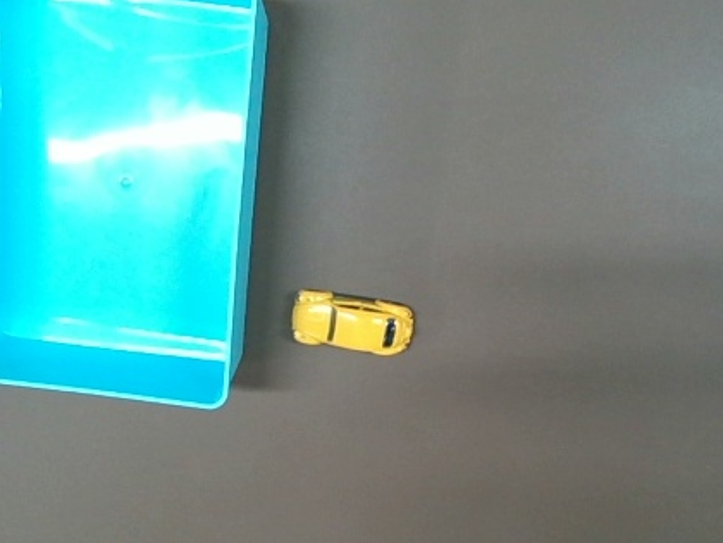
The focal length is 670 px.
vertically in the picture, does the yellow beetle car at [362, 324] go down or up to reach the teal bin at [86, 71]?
up

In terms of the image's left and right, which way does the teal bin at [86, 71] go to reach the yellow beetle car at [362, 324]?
right

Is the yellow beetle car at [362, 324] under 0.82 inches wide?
nope

